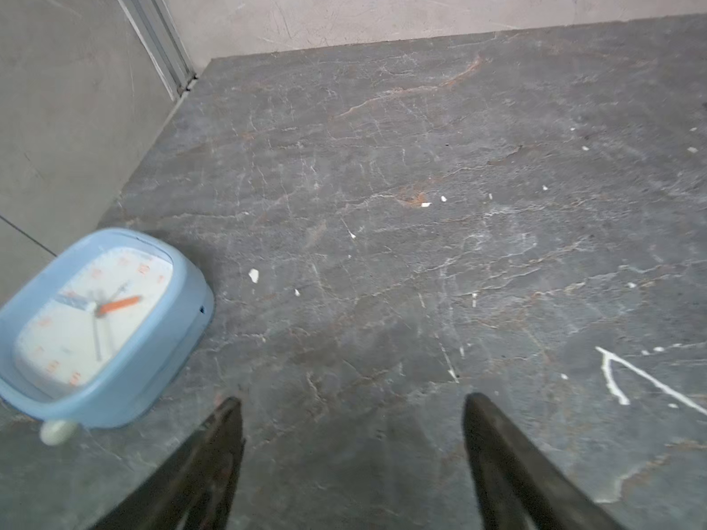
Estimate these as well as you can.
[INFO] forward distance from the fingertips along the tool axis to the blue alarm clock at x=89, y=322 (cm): 6.5
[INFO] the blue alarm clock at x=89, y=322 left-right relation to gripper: left
